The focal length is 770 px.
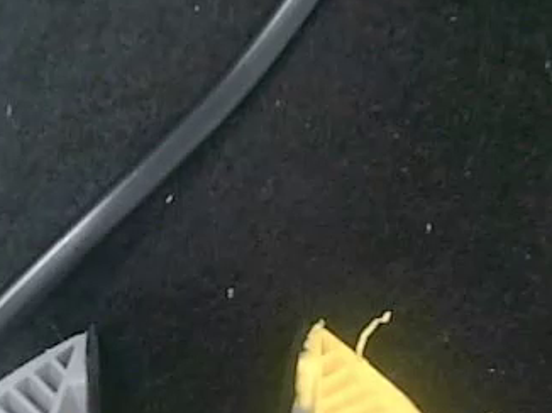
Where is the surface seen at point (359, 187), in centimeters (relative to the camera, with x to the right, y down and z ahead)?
(1.3, -0.3, 12.7)

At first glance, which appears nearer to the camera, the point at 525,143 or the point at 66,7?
the point at 66,7

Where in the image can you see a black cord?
(193,143)

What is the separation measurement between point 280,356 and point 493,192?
0.145 ft

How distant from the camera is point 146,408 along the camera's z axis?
4.80 inches

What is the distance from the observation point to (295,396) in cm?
11.5

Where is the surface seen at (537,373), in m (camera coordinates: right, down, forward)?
(0.044, 0.029, 0.138)

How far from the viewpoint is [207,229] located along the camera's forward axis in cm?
12.2

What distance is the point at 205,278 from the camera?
122 millimetres

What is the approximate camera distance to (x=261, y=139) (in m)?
0.12

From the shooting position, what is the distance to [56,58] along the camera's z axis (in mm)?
113

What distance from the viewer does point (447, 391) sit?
0.13 metres

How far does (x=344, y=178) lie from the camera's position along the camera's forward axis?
0.13 metres
